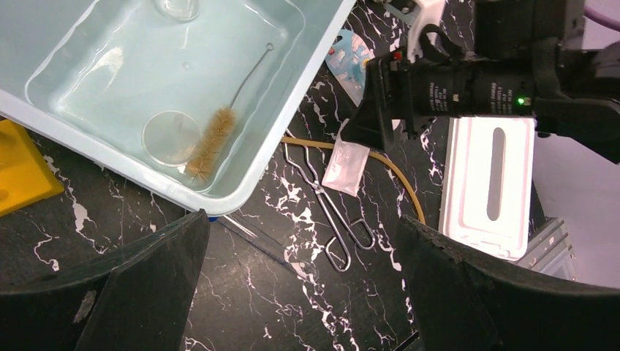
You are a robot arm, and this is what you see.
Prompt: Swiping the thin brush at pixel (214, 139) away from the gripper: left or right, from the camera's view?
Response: left

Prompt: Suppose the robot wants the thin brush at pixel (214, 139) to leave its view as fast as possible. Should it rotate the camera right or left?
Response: right

